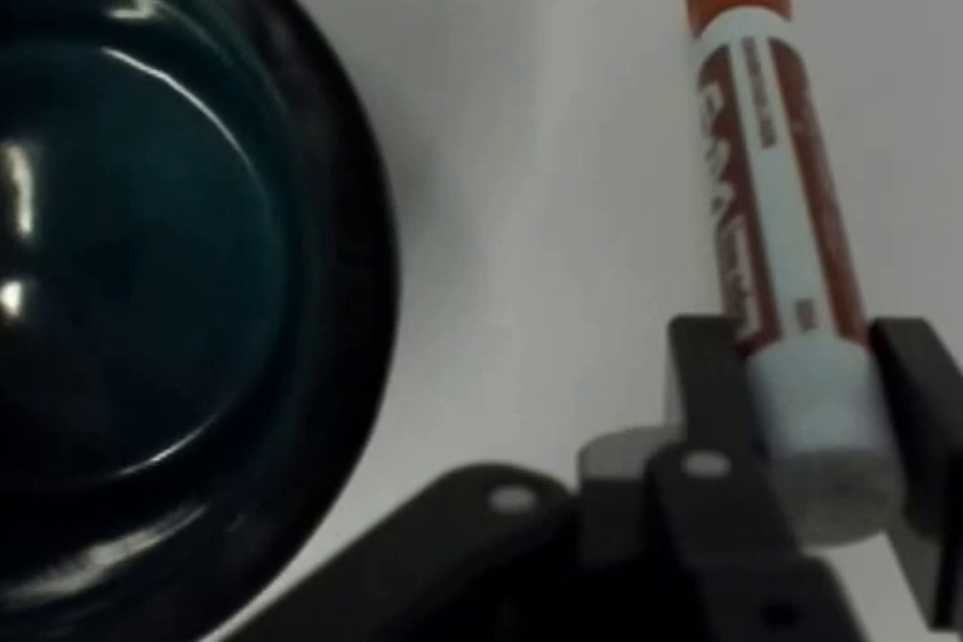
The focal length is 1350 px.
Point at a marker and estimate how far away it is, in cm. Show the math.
Location: (773, 180)
Endpoints: (714, 250), (843, 221)
Span in pixels = √((843 - 714)² + (250 - 221)²) = 132 px
Physical span ≈ 1.7 cm
Depth = focal length · physical span / span in pixels = 1350 · 1.7 / 132 = 17.4 cm
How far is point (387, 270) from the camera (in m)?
0.167
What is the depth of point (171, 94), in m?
0.236
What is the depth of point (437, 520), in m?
0.117
